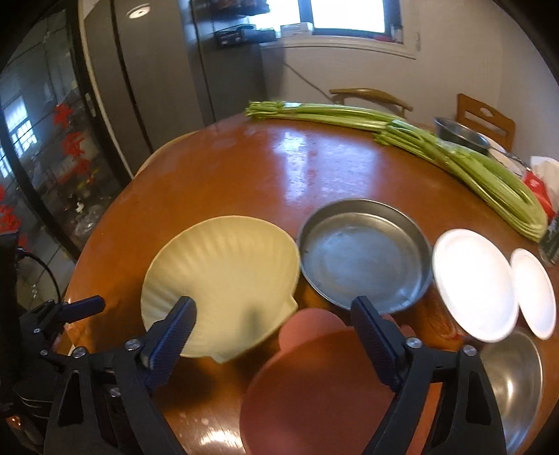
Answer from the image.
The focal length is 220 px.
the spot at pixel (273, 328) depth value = 150 millimeters
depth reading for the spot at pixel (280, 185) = 301 millimeters
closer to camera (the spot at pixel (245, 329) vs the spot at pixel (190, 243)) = The spot at pixel (245, 329)
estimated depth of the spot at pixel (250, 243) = 216 millimeters
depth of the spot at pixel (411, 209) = 247 millimeters
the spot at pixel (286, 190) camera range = 292 millimeters
